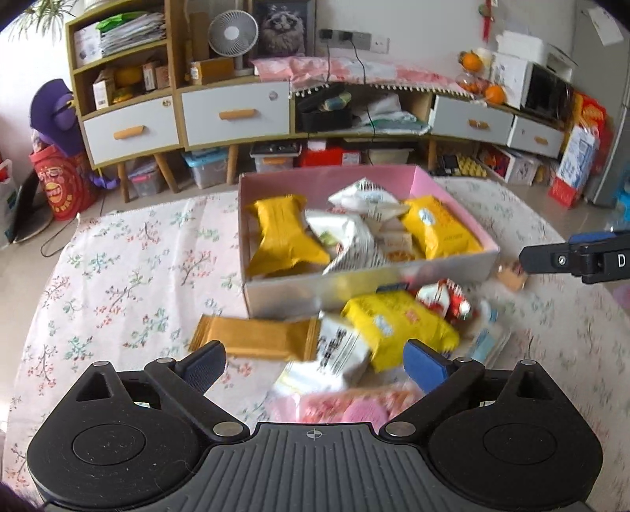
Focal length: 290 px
which one is more distant the spot at pixel 434,93 or the spot at pixel 250,182

the spot at pixel 434,93

which one is more distant the spot at pixel 445,478 or the spot at pixel 136,290

the spot at pixel 136,290

which one is more distant the spot at pixel 531,143 or the spot at pixel 269,361

the spot at pixel 531,143

Find the depth of the spot at pixel 154,269. Give it in inches.

11.5 inches

